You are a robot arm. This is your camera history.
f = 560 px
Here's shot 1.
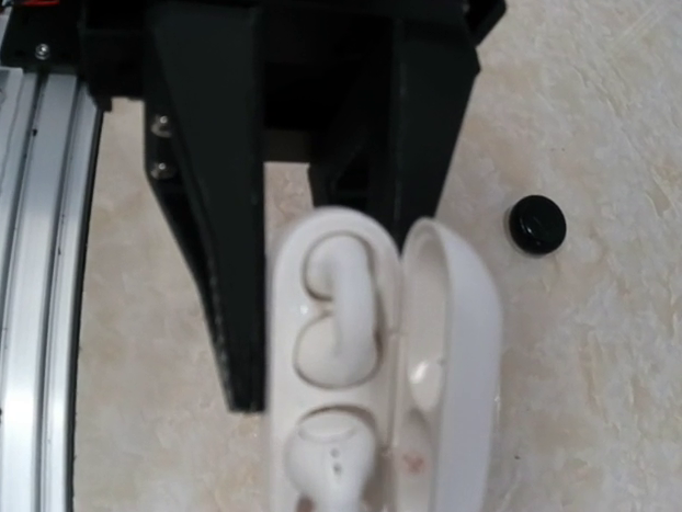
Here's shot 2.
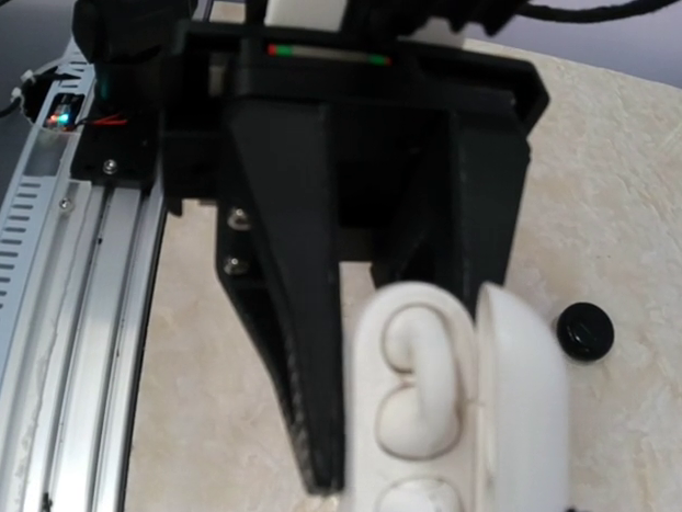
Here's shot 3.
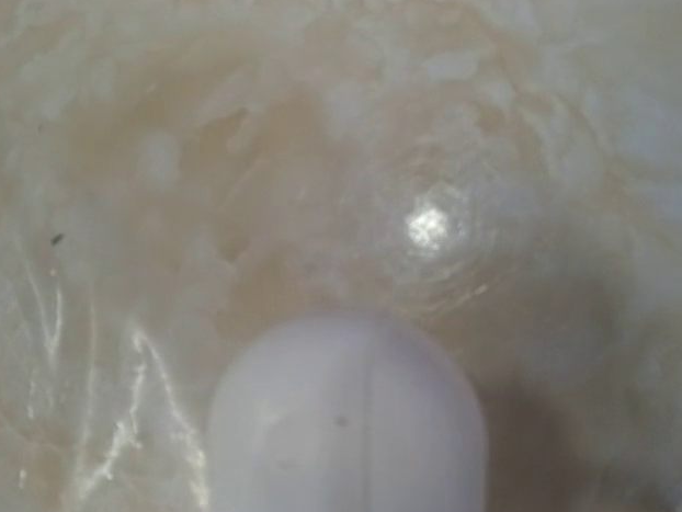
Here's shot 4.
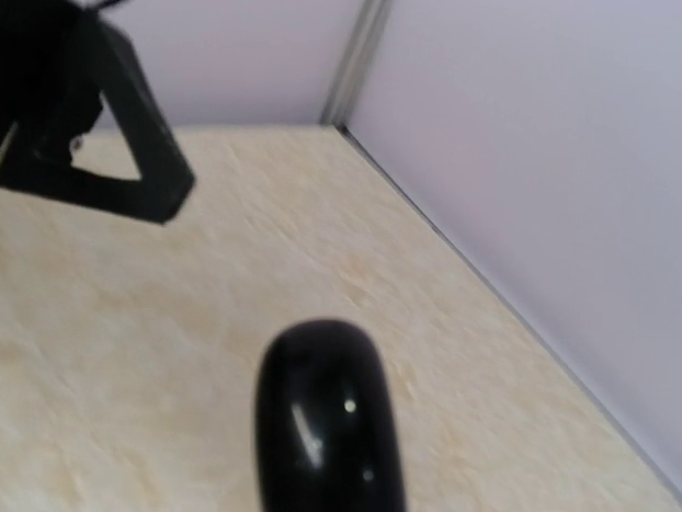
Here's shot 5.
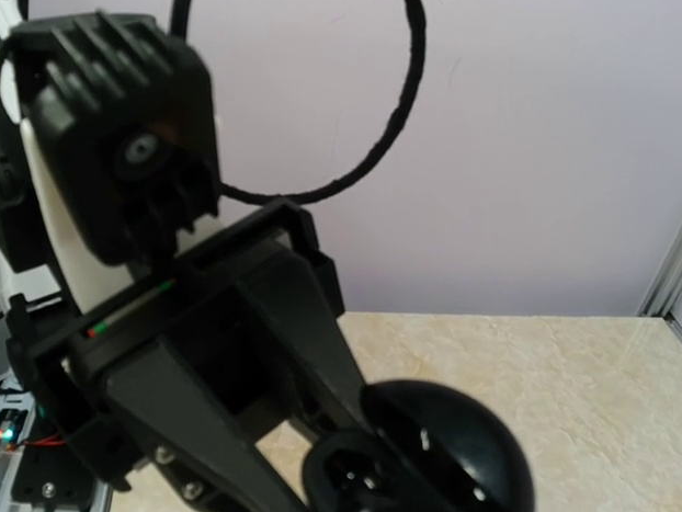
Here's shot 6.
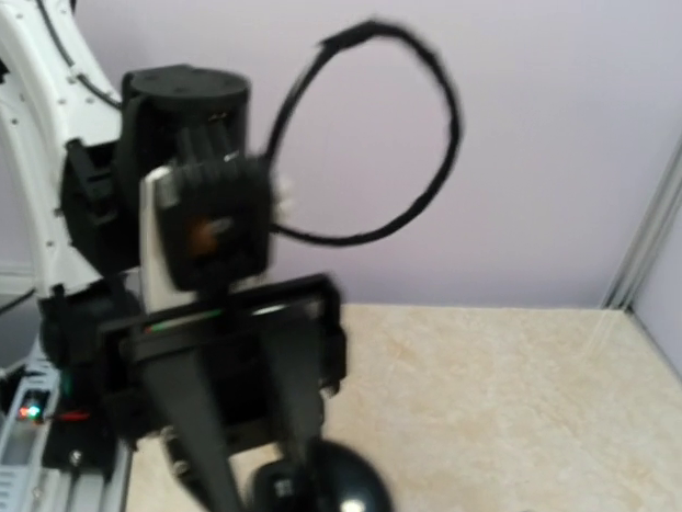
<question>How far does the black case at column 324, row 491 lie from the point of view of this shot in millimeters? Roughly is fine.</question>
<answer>147</answer>
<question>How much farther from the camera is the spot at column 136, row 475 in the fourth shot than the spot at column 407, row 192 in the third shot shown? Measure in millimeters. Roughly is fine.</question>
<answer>228</answer>
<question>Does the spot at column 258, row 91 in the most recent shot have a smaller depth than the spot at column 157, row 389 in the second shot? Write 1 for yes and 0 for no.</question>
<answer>0</answer>
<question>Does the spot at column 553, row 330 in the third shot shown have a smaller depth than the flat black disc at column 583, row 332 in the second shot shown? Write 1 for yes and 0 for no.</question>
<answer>1</answer>
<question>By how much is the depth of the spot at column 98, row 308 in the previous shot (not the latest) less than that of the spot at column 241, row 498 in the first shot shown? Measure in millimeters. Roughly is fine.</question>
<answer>170</answer>
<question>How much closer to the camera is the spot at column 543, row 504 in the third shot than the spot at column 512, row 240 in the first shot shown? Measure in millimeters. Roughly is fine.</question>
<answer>327</answer>
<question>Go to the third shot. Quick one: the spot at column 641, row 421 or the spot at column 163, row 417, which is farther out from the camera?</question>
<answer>spot at column 163, row 417</answer>
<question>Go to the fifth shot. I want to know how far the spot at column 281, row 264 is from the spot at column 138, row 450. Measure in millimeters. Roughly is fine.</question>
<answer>72</answer>
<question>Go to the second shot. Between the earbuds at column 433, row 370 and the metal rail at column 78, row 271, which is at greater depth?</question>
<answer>metal rail</answer>
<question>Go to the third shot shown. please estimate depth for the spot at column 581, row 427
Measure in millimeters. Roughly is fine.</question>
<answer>116</answer>
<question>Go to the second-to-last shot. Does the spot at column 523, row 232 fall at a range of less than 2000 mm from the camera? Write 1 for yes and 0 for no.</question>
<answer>1</answer>
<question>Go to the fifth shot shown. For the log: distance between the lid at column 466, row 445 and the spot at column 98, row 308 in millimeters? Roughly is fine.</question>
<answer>109</answer>
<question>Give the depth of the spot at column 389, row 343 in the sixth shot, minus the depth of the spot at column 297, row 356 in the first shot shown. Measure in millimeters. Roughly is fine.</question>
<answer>602</answer>
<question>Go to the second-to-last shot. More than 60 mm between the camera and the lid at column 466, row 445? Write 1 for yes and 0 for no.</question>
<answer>1</answer>
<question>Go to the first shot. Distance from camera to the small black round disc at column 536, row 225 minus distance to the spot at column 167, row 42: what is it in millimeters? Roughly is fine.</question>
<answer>339</answer>
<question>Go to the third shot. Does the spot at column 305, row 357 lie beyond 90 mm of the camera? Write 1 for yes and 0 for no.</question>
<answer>1</answer>
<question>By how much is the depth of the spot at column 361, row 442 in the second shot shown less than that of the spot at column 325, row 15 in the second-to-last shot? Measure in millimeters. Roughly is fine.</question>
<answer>433</answer>
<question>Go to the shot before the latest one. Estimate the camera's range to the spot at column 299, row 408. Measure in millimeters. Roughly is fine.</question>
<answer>163</answer>
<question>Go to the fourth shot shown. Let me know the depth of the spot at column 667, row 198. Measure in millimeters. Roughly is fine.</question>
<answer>536</answer>
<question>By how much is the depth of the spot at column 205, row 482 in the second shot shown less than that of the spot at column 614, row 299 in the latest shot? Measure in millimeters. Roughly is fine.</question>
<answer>561</answer>
